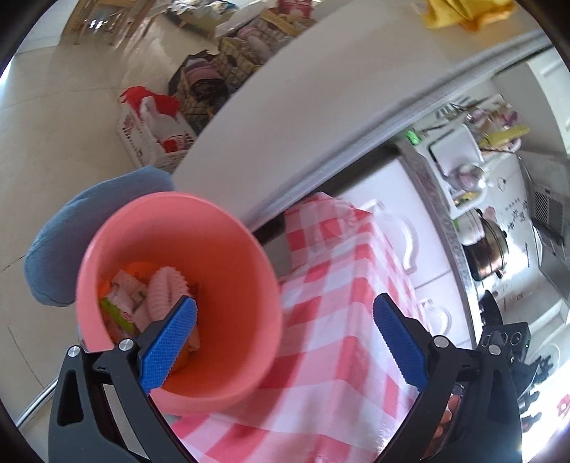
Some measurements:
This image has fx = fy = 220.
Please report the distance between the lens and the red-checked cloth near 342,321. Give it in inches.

Approximately 9.6 in.

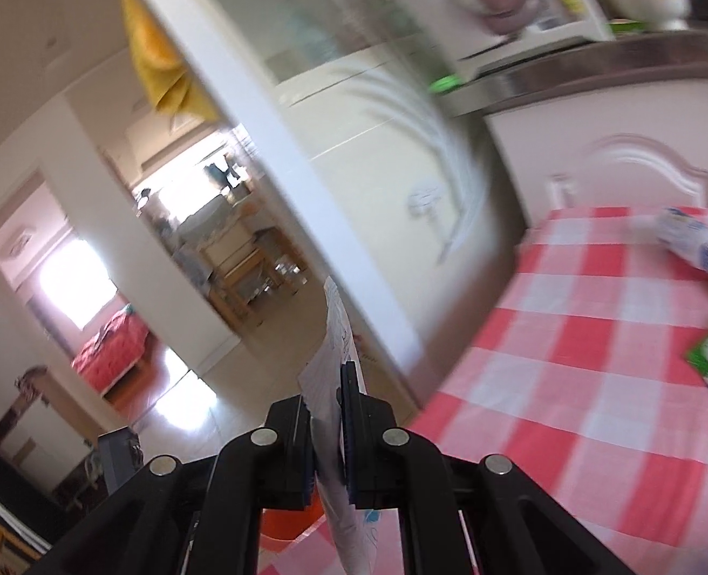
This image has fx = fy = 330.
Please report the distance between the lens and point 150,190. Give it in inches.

Approximately 157.7 in.

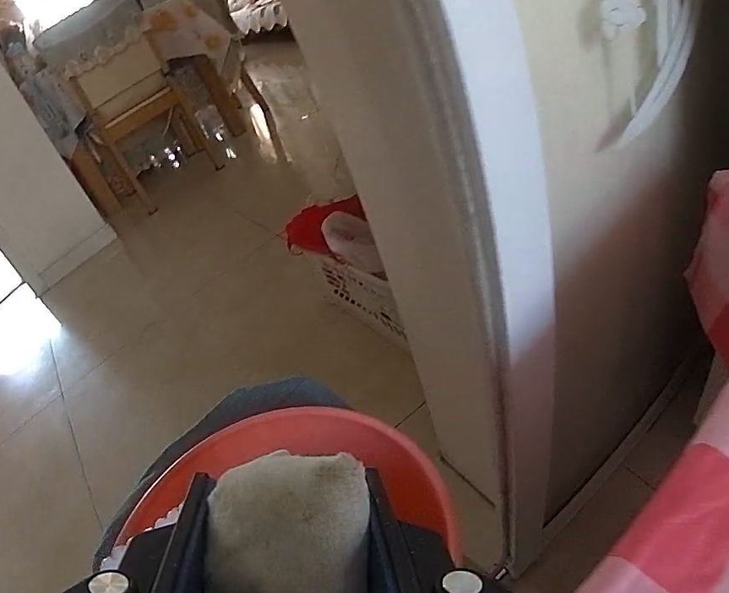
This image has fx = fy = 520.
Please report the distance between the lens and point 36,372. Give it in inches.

Approximately 56.6 in.

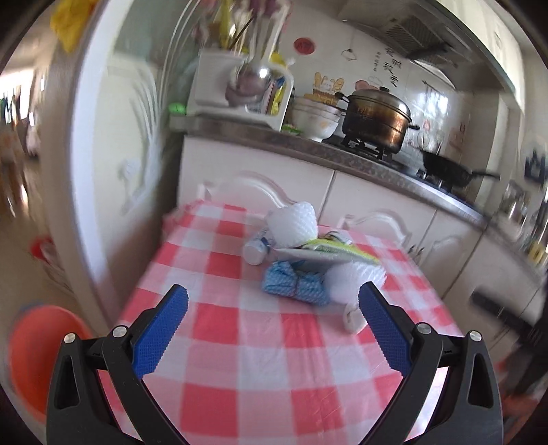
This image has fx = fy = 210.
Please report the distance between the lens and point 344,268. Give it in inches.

Approximately 10.4 in.

